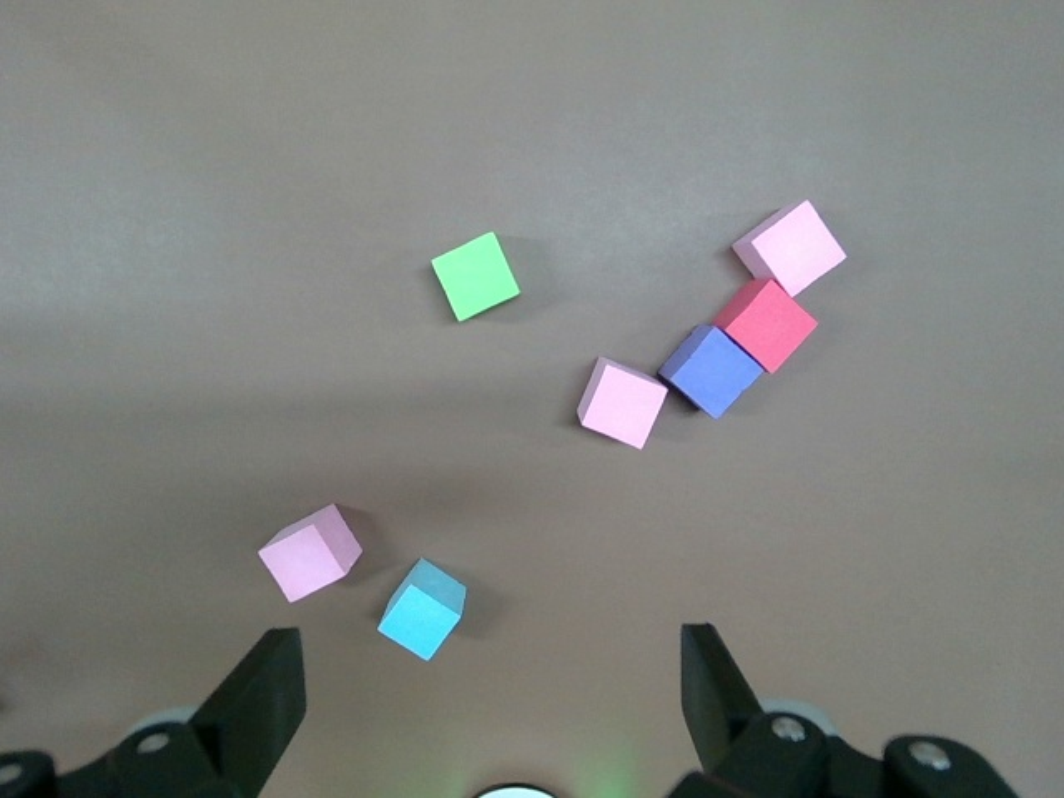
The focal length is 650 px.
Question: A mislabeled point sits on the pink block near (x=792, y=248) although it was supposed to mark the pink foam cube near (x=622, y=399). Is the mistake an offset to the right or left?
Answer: right

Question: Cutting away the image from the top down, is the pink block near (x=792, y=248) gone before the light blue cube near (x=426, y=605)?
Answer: yes

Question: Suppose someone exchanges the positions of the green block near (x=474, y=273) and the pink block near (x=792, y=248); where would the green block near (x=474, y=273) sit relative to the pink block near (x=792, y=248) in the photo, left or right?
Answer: right

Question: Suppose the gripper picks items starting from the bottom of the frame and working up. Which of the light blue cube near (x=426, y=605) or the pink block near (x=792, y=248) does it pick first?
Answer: the light blue cube

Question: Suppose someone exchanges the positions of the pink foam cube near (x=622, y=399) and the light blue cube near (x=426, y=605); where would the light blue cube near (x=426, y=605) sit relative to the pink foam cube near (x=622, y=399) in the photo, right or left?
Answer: right

